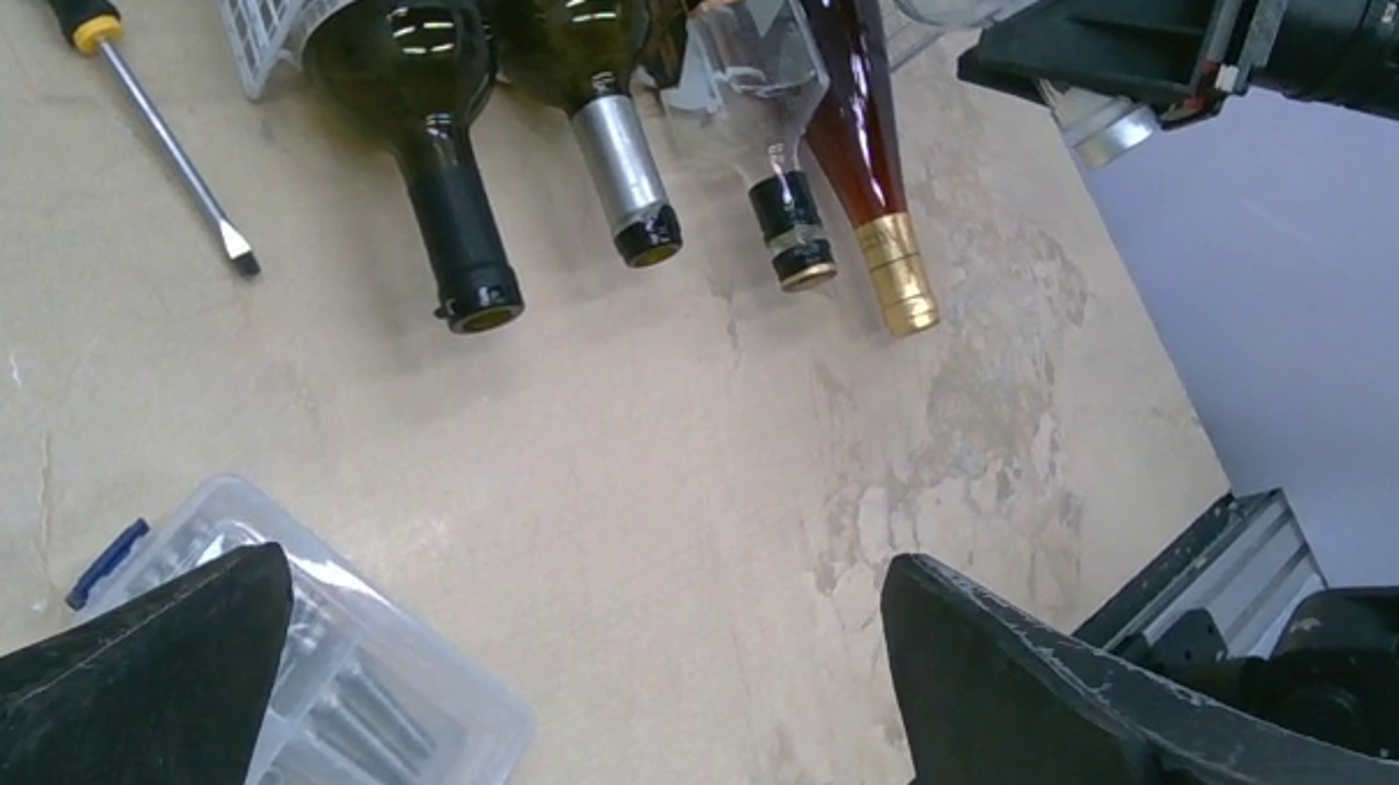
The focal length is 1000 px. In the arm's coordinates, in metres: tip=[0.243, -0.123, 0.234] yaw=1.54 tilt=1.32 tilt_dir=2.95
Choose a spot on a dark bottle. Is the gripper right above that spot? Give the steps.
Dark bottle: at (399, 63)
Spot straight below the gripper: (233, 729)
Error right in the image ≈ 0.004 m
Error up in the image ≈ 0.224 m
Image right, in the arm's axes = (cos(yaw), sin(yaw)) = (cos(1.54), sin(1.54)) = (0.031, 1.000)
Image up, in the arm's axes = (-sin(yaw), cos(yaw)) = (-1.000, 0.031)
Move = error right · image right + error up · image up = 0.004 · (0.031, 1.000) + 0.224 · (-1.000, 0.031) = (-0.224, 0.011) m
New position = tip + move = (0.243, -0.123) + (-0.224, 0.011) = (0.019, -0.112) m
Length of the move = √((-0.224)² + 0.011²) = 0.224 m
Lined up (within 0.02 m)? 0.224 ≥ 0.02, so no
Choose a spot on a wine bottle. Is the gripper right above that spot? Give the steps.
Wine bottle: at (855, 133)
Spot straight below the gripper: (233, 729)
Error right in the image ≈ 0.257 m
Error up in the image ≈ 0.320 m
Image right, in the arm's axes = (cos(yaw), sin(yaw)) = (cos(1.54), sin(1.54)) = (0.031, 1.000)
Image up, in the arm's axes = (-sin(yaw), cos(yaw)) = (-1.000, 0.031)
Move = error right · image right + error up · image up = 0.257 · (0.031, 1.000) + 0.320 · (-1.000, 0.031) = (-0.312, 0.267) m
New position = tip + move = (0.243, -0.123) + (-0.312, 0.267) = (-0.069, 0.144) m
Length of the move = √((-0.312)² + 0.267²) = 0.411 m
Lined up (within 0.02 m)? 0.411 ≥ 0.02, so no
